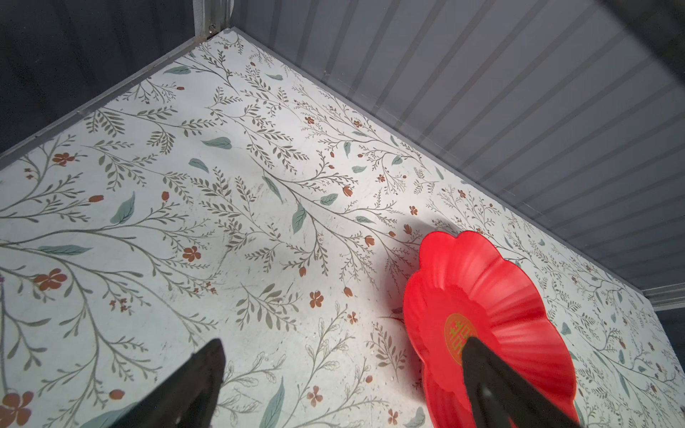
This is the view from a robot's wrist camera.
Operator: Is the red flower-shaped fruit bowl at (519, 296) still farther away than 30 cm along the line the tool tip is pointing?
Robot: no
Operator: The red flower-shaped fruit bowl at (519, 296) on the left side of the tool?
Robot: no
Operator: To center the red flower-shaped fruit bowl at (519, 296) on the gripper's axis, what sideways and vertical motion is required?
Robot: right: 25.5 cm, down: 16.4 cm
